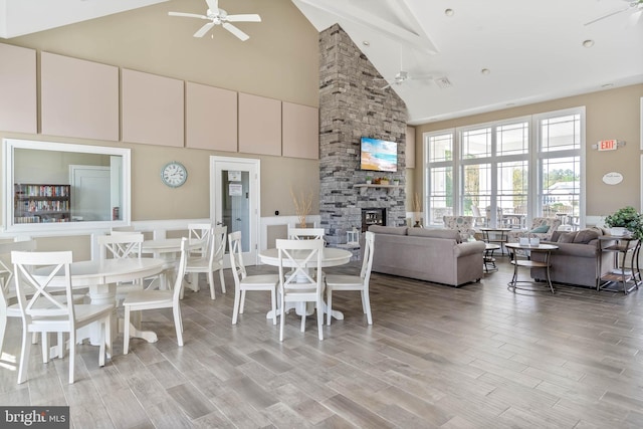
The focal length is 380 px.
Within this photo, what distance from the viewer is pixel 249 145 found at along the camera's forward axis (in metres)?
7.41

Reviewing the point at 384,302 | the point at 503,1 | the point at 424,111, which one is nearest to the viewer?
the point at 384,302

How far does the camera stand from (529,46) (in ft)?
22.6

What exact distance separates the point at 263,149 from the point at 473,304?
4860mm

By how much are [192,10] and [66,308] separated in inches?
227

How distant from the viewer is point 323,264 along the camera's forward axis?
3.68m

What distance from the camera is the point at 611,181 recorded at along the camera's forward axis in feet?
24.7

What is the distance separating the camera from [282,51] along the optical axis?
25.8 feet

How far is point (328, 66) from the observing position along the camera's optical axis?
27.5 feet

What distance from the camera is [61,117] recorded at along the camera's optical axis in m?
5.41

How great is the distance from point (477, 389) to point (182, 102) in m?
6.11

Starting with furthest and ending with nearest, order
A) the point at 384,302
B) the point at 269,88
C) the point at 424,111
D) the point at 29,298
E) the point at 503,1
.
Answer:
the point at 424,111, the point at 269,88, the point at 503,1, the point at 384,302, the point at 29,298

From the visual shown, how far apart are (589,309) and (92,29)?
785 cm

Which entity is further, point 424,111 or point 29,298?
point 424,111

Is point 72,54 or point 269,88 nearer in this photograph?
point 72,54

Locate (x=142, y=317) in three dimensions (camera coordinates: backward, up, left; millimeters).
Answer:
(-4227, -1160, 2011)

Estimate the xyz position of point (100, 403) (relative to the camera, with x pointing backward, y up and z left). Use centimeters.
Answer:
(-247, -124, 145)

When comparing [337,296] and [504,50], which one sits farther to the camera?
[504,50]

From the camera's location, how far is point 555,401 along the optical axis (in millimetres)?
2473

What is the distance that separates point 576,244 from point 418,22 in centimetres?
483

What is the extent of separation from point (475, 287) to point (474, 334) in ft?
7.05

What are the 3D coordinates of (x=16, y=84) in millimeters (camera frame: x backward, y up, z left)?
(-5070, 1743, 4101)

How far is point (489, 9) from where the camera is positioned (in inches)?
251
